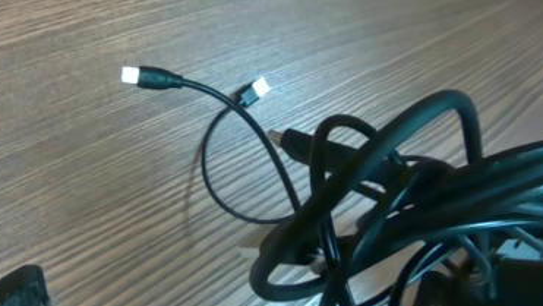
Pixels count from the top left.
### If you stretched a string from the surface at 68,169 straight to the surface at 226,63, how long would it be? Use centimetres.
Approximately 14.8 cm

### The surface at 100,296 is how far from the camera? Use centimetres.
Approximately 30.0 cm

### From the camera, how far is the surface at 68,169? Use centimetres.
Approximately 29.6 cm

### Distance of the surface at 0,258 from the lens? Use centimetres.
Approximately 26.8 cm

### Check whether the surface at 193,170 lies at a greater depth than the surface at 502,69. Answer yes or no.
No

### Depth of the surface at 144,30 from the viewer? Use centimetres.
Approximately 33.8 cm

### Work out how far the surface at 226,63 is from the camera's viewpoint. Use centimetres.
Approximately 37.6 cm

